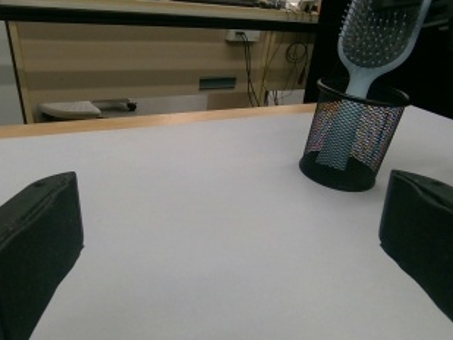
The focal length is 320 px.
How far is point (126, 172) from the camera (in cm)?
32.9
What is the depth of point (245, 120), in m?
0.488
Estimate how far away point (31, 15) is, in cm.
91.1
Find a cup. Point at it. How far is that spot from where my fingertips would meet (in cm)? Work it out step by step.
Where the fingertips would meet: pixel (224, 185), depth ≈ 11.4 cm
Cup: pixel (348, 141), depth ≈ 31.1 cm
Ahead = object depth - fingertip depth = 31.1 - 11.4 = 19.7 cm
Right of the fingertips ≈ 13.8 cm
Down from the fingertips ≈ -3.0 cm
Straight-line distance = sqrt(ahead^2 + right^2 + down^2) = sqrt(19.7^2 + 13.8^2 + (-3.0)^2) = 24.2 cm
